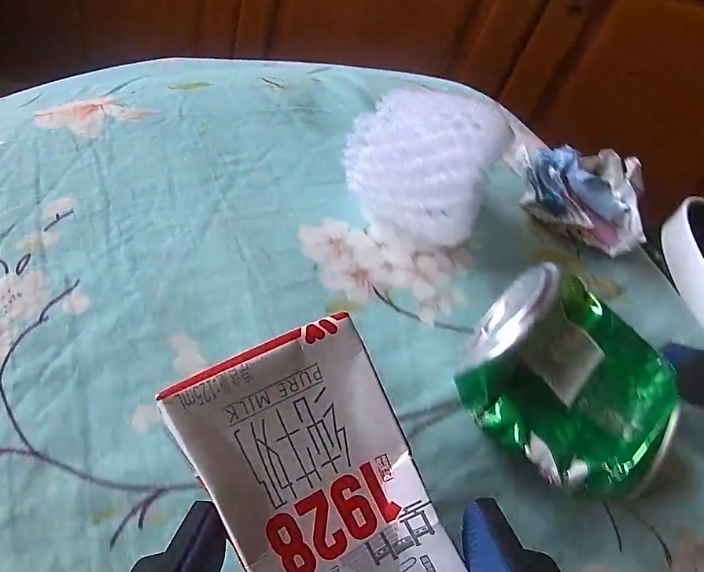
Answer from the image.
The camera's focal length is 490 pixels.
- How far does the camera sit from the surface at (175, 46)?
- around 84.1cm
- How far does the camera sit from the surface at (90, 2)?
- around 77.3cm
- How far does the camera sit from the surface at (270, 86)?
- around 29.1cm
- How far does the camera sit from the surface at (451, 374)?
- around 18.7cm
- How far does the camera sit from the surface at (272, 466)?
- around 10.5cm
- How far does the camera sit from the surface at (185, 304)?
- around 17.9cm
